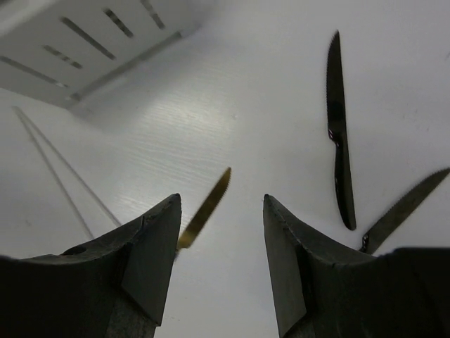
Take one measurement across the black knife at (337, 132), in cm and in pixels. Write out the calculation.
Physical size: about 19.8 cm
Opposite edges: (330, 45), (346, 226)
Apparent size = sqrt((346 - 330)^2 + (226 - 45)^2) = 182 px
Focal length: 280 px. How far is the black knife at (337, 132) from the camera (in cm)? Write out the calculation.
Distance = focal length * physical size / apparent size = 280 * 19.8 / 182 = 30.5 cm
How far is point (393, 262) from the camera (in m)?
0.035
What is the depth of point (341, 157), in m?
0.298
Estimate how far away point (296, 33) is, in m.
0.307
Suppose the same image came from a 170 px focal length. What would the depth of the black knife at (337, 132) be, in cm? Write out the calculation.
Distance = focal length * physical size / apparent size = 170 * 19.8 / 182 = 18.5 cm
